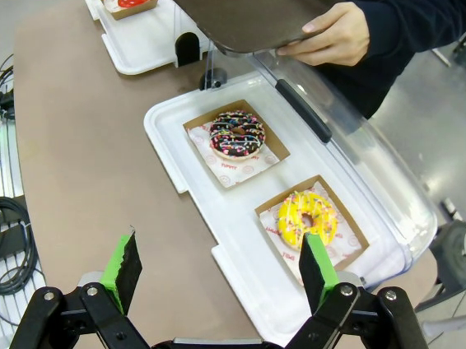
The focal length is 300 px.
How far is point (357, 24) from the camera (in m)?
0.325
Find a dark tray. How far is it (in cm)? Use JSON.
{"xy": [258, 12], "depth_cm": 40.4}
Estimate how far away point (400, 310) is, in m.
0.082
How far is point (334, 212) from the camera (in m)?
0.427
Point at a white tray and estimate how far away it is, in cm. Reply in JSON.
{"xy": [272, 298], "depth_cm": 38.5}
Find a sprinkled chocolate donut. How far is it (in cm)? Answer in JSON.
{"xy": [238, 137], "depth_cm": 48.6}
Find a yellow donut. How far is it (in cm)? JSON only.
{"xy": [307, 206], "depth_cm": 42.8}
